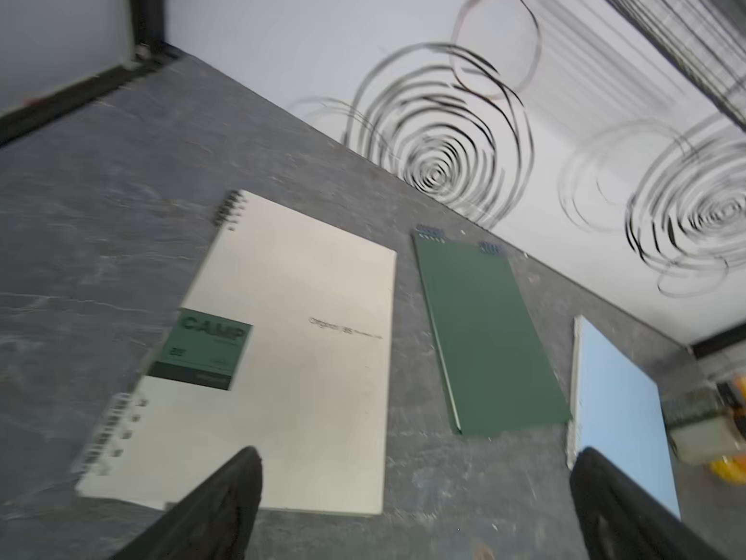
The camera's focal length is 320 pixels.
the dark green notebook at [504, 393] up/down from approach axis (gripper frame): 20.6 cm down
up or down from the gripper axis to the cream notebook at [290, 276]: down
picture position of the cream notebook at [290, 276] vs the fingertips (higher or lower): higher
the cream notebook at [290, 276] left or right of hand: left
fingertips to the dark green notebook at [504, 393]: 32.1 cm
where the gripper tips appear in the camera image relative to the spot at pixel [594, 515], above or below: above
